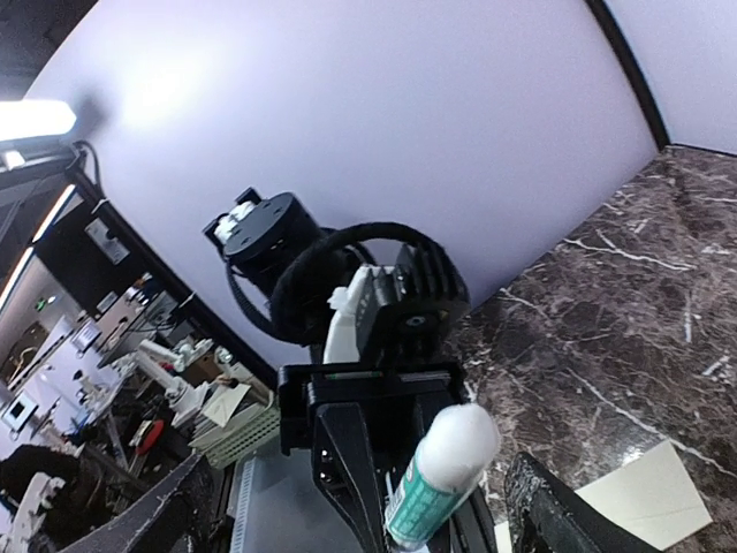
lateral correction for the glue stick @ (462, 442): Right: 0.029m.
hand-cam up/down offset from the gripper's centerline to the glue stick: Up: 0.002m.
jaw tips to the glue stick forward along the approach axis: 0.009m.
